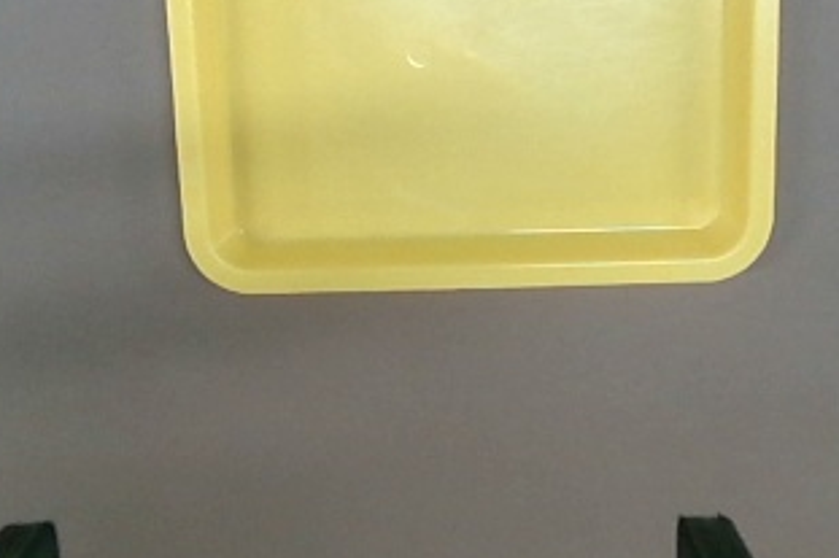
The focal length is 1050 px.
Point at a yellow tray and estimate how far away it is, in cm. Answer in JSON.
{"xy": [473, 33], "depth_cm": 59.4}
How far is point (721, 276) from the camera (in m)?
0.592
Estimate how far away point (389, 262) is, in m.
0.598
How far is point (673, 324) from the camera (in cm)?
62.1
